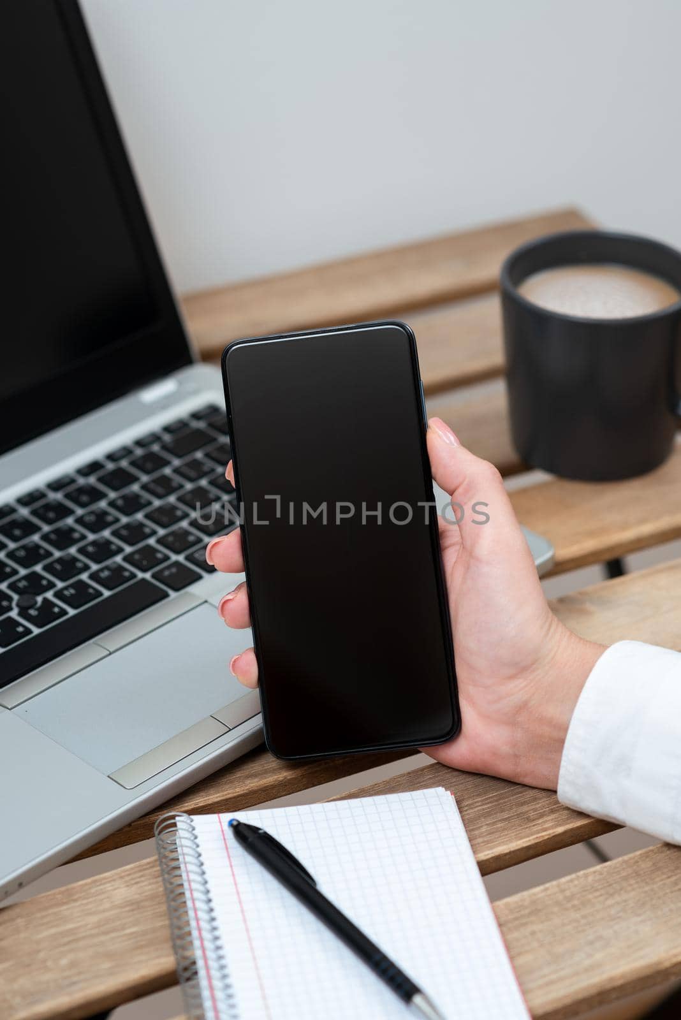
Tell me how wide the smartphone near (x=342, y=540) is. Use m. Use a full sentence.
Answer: Side to side, the width of the smartphone near (x=342, y=540) is about 0.071 meters.
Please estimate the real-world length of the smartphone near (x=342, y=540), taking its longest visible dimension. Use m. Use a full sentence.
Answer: The true length of the smartphone near (x=342, y=540), not its pixel size, is 0.152 meters.
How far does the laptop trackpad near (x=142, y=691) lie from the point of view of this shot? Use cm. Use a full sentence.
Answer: From the viewpoint of this photo, the laptop trackpad near (x=142, y=691) is 56.8 centimeters away.
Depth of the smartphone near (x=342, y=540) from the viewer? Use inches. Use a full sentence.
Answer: From the lens, the smartphone near (x=342, y=540) is about 21.5 inches away.
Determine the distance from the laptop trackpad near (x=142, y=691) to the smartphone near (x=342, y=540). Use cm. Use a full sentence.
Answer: Measured point to point, the laptop trackpad near (x=142, y=691) and the smartphone near (x=342, y=540) are 9.7 centimeters apart.
